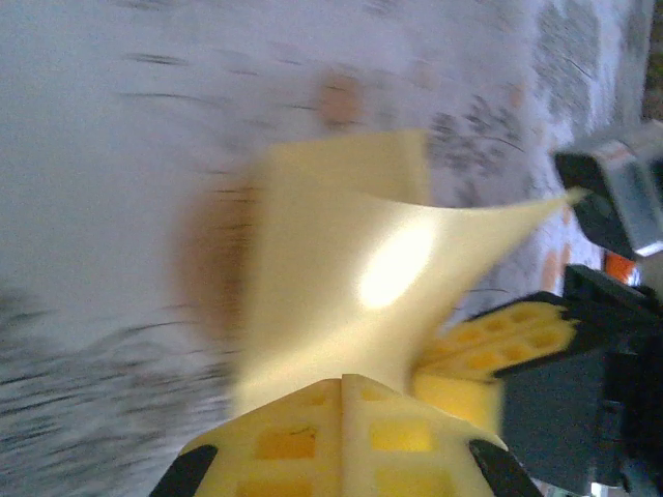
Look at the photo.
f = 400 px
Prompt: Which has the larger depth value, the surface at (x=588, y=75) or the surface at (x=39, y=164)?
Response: surface at (x=588, y=75)

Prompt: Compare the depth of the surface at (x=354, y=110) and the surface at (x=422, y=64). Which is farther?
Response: surface at (x=422, y=64)

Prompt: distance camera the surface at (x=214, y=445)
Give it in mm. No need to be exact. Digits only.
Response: 64

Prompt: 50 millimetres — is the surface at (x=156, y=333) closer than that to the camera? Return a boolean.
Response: False

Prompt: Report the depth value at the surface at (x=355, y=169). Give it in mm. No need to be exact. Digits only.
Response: 126

